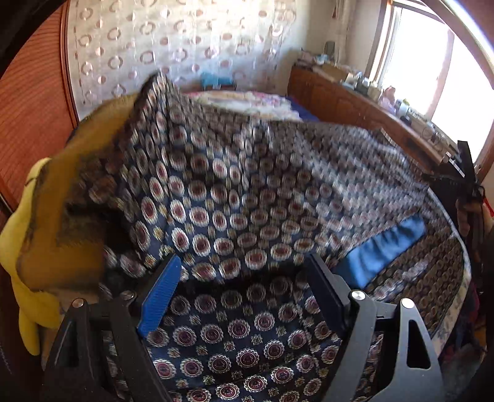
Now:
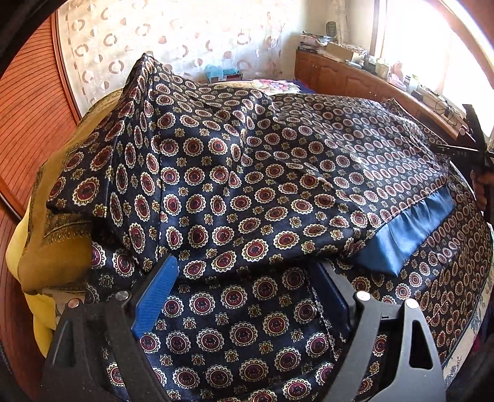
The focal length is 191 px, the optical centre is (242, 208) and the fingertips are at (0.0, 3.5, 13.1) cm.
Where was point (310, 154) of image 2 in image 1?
[298, 182]
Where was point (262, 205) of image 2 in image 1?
[257, 225]
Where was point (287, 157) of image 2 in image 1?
[278, 184]
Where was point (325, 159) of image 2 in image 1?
[311, 187]
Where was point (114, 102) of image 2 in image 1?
[123, 110]
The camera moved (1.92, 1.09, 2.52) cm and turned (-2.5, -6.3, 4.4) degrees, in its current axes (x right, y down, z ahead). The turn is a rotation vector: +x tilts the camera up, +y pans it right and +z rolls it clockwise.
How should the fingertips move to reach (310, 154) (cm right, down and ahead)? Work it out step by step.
Match in image 1: (298, 182)
Lens distortion: too large to triangulate
Depth by eye ≈ 17.1 cm
Right of the camera ≈ 6.5 cm
Down from the camera ≈ -5.2 cm
Offset = (right, down, depth) − fingertips = (6.5, -5.2, 17.1) − (0.0, 3.5, 13.1) = (6.5, -8.7, 4.0) cm
Between the fingers? no
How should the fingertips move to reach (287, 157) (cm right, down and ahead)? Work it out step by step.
Match in image 1: (278, 184)
Lens distortion: too large to triangulate
Depth by eye ≈ 17.0 cm
Right of the camera ≈ 4.2 cm
Down from the camera ≈ -4.7 cm
Offset = (right, down, depth) − fingertips = (4.2, -4.7, 17.0) − (0.0, 3.5, 13.1) = (4.2, -8.2, 3.9) cm
Between the fingers? no
